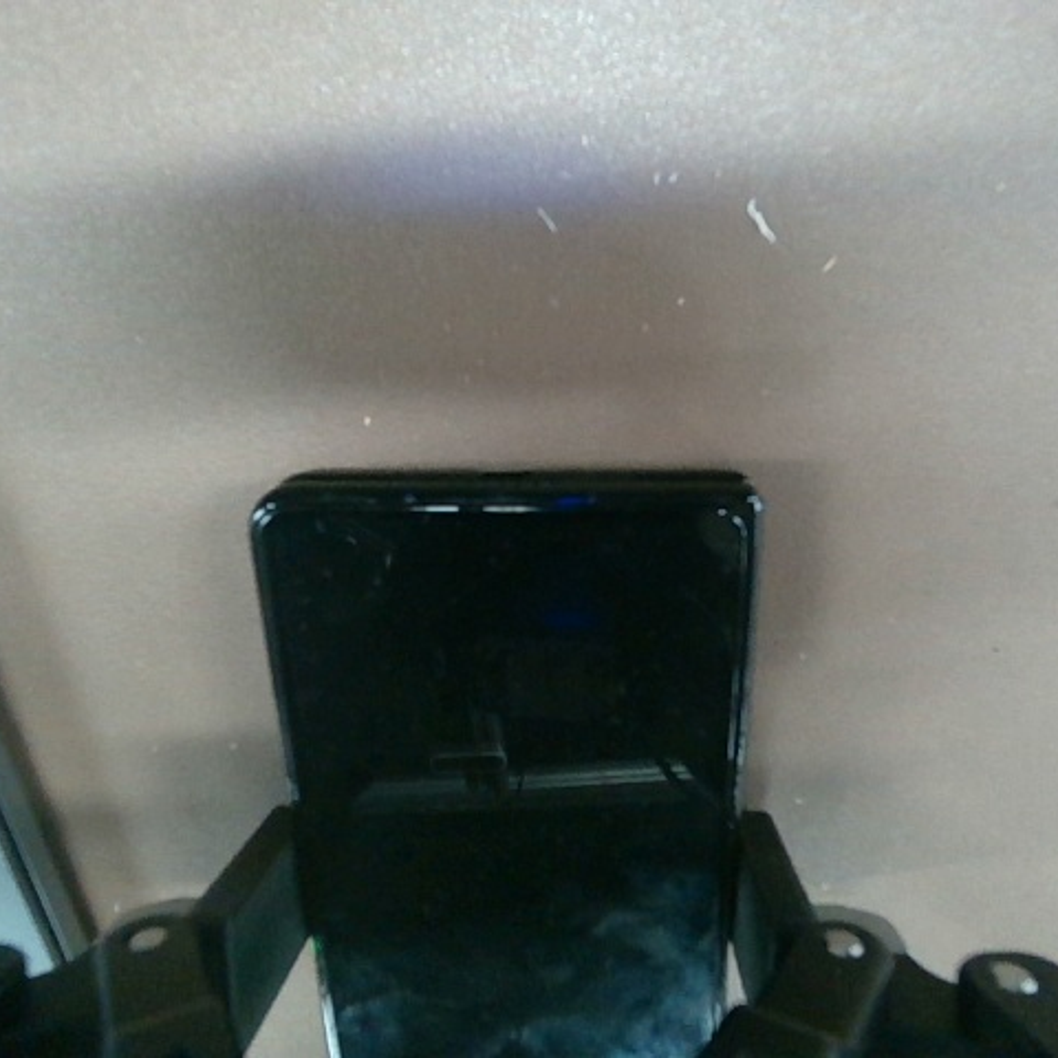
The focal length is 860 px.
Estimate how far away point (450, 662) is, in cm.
12.6
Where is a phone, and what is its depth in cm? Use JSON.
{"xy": [508, 651], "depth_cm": 12.5}
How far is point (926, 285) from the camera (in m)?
0.12
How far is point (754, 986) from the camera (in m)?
0.13
